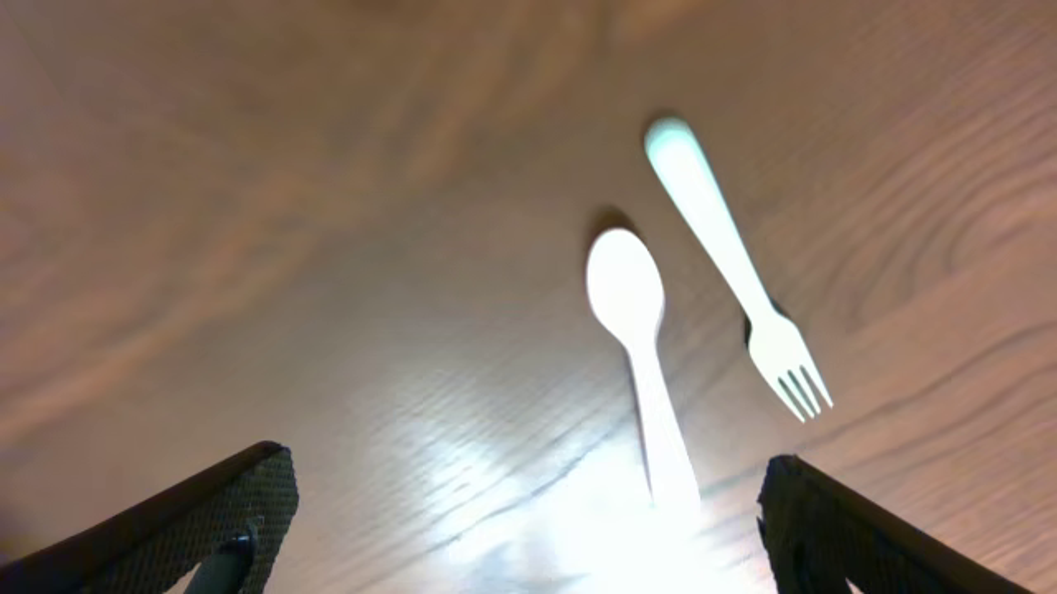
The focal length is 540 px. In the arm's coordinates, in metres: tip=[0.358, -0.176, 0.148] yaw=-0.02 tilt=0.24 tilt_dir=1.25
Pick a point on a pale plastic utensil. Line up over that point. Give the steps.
Pale plastic utensil: pixel (780, 353)
Spot straight below the gripper: (500, 299)
Gap right in the picture ≈ 0.139 m
Gap up in the picture ≈ -0.027 m
Picture right, in the arm's axes = (cos(yaw), sin(yaw)) = (cos(-0.02), sin(-0.02)) = (1.000, -0.020)
Picture up, in the arm's axes = (-sin(yaw), cos(yaw)) = (0.020, 1.000)
Move = gap right · picture right + gap up · picture up = 0.139 · (1.000, -0.020) + (-0.027) · (0.020, 1.000) = (0.138, -0.030) m
Goal = tip + move = (0.358, -0.176) + (0.138, -0.030) = (0.496, -0.206) m
Length of the move = √(0.138² + (-0.030)²) = 0.141 m
Lined up already (within 0.02 m)? 0.141 ≥ 0.02, so no
